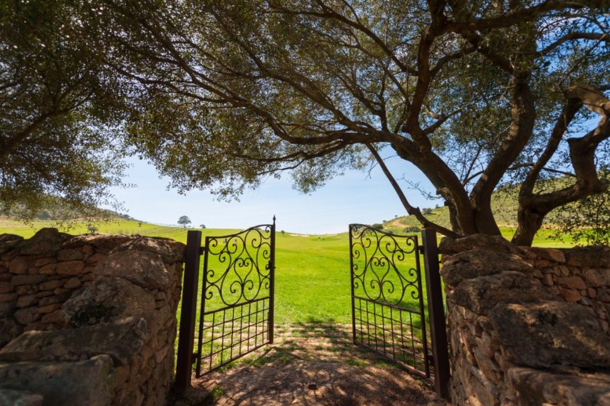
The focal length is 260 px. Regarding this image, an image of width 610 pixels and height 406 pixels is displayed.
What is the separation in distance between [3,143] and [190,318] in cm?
563

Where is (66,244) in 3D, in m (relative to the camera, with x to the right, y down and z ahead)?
(-3.65, 0.64, 3.96)

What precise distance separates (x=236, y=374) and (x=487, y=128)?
298 inches

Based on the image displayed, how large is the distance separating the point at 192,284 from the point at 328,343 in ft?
12.0

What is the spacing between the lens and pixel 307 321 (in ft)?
26.2

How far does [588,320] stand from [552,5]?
3.83m

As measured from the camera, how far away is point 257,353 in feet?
18.0

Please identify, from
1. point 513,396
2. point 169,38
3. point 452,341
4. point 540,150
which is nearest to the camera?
point 513,396

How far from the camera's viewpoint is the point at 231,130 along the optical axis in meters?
5.99

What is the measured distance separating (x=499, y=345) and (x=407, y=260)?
18472 millimetres

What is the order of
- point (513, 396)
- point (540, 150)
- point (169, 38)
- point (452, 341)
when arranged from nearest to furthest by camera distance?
point (513, 396), point (452, 341), point (169, 38), point (540, 150)

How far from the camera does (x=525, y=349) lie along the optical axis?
205cm

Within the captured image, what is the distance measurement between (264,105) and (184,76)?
1790mm

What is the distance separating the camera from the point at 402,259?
4.63 meters

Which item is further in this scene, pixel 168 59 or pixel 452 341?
pixel 168 59

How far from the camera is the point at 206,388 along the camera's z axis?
162 inches

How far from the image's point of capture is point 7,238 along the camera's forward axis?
397 centimetres

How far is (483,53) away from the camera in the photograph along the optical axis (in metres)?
4.56

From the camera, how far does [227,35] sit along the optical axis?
5127 millimetres

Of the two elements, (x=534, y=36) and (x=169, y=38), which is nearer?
(x=534, y=36)

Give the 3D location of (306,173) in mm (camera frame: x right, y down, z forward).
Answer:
(41, -1041, 9177)

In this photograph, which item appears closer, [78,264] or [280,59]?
[78,264]

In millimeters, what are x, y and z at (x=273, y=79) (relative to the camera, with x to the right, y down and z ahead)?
(-759, -2932, 6090)
